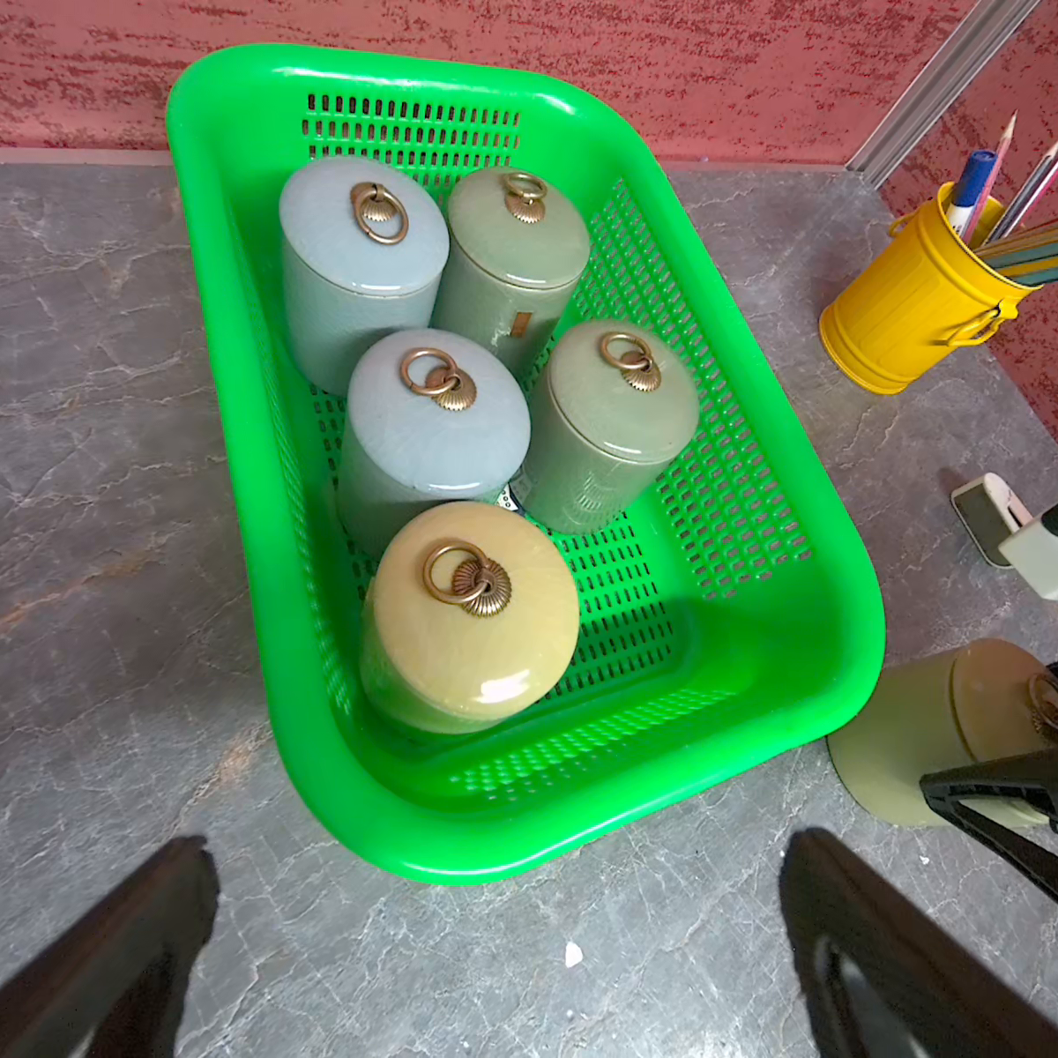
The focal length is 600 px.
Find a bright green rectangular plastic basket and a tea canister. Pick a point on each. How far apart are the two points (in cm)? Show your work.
Bright green rectangular plastic basket: pixel (730, 592), depth ≈ 33.0 cm
Tea canister: pixel (366, 244), depth ≈ 27.0 cm
Difference across the image ≈ 24.4 cm
Depth difference = 33.0 - 27.0 = 6.0 cm
Total distance = √(difference across the image² + depth difference²) = √(24.4² + 6.0²) = 25.1 cm
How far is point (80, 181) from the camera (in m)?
0.356
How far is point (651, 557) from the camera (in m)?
0.361
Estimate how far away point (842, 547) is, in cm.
27.9
